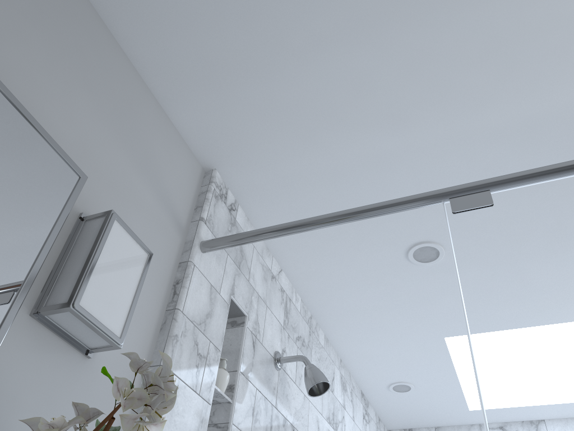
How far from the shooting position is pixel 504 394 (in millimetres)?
5424

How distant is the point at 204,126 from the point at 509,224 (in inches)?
177

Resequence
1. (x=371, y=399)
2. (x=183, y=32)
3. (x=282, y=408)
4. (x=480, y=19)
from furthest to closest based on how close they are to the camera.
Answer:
(x=371, y=399)
(x=282, y=408)
(x=183, y=32)
(x=480, y=19)

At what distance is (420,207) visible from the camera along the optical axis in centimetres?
525

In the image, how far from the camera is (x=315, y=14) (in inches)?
50.9

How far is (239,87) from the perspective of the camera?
4.82ft

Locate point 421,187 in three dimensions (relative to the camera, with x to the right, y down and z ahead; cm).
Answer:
(46, -10, 170)

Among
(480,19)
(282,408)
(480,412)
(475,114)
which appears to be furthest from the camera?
(480,412)

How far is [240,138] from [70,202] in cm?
67

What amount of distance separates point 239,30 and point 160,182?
0.48 meters

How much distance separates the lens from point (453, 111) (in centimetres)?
148

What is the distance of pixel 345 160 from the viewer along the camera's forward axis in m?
1.64

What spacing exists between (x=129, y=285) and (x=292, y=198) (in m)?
0.82

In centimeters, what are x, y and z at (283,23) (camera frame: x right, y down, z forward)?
(-1, -51, 132)

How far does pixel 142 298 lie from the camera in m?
1.26

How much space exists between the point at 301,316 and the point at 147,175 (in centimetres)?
464

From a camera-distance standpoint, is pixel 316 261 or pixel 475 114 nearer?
pixel 475 114

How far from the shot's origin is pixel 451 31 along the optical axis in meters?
1.30

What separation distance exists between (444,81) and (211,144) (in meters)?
0.75

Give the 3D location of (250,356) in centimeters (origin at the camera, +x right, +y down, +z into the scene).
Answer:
(-38, 148, 520)

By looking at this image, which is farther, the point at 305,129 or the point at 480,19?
the point at 305,129

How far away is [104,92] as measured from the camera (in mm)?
1291

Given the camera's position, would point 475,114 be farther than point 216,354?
No
